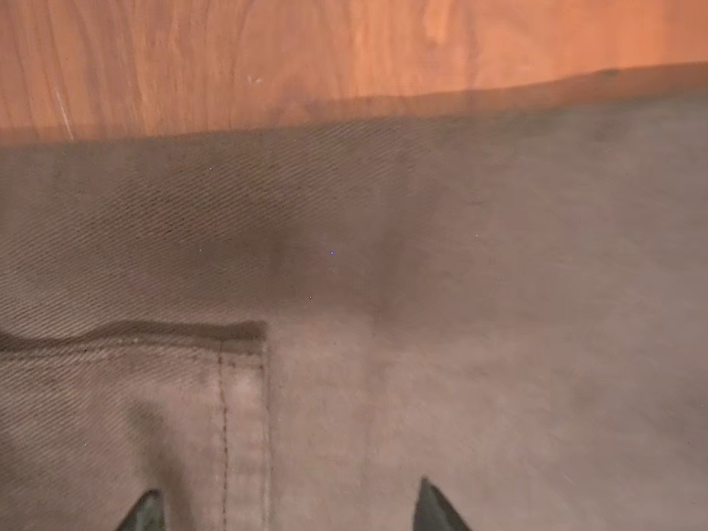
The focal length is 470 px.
Prompt: Quick one: depth of the folded-over hem seen at (244,424) (inches)?
Response: About 5.8 inches

Prompt: Distance of the spot at pixel (363,376) from the lens (inches)?
Response: About 6.2 inches

Prompt: Quick sanity check: the spot at pixel (33,61) more than 10 inches out from the camera? (Y/N)
Response: N

Prompt: In this picture, how far from the camera is the spot at pixel (246,98) (inches)?
Response: About 5.7 inches

